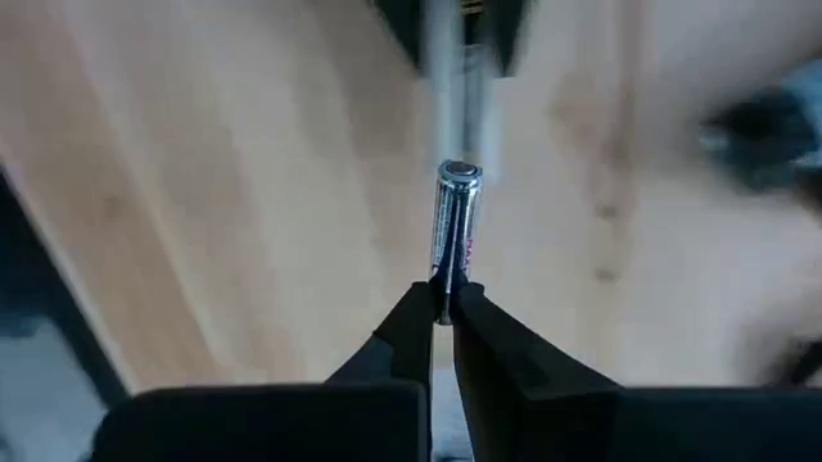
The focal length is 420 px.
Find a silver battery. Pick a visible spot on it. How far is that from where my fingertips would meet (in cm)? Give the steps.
Where the fingertips would meet: at (451, 303), depth: about 10.9 cm
Silver battery: at (460, 175), depth: about 9.7 cm
Forward = object depth - fingertip depth = 9.7 - 10.9 = -1.2 cm
Right of the fingertips: about 0.1 cm
Down from the fingertips: about -3.2 cm
Straight-line distance = sqrt(forward^2 + right^2 + down^2) = sqrt((-1.2)^2 + 0.1^2 + (-3.2)^2) = 3.4 cm
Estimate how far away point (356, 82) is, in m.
0.141
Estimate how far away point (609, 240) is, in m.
0.154
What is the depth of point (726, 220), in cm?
14.8
